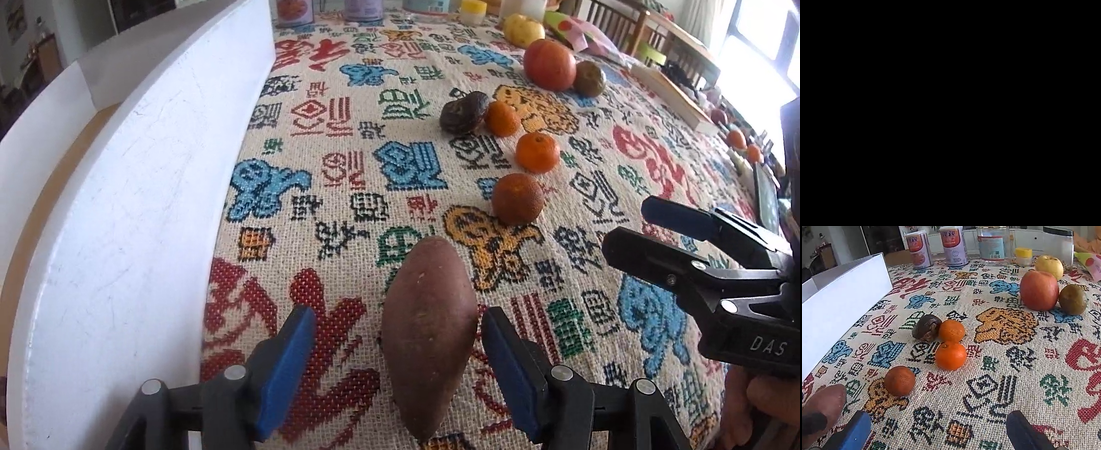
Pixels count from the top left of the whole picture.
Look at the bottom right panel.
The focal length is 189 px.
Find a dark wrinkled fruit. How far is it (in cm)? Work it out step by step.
Location: (925, 327)
Opposite edges: (923, 341), (930, 314)
Apparent size = sqrt((930 - 923)^2 + (341 - 314)^2) = 28 px
Physical size: about 3.5 cm
Depth = focal length * physical size / apparent size = 189 * 3.5 / 28 = 23.6 cm
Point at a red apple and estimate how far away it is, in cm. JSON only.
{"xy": [1038, 289], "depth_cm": 23.0}
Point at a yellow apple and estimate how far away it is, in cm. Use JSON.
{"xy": [1049, 267], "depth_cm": 30.9}
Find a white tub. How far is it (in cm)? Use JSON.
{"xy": [1059, 243], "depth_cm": 32.1}
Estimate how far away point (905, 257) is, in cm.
260.4
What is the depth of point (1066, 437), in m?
0.122
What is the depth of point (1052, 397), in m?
0.152
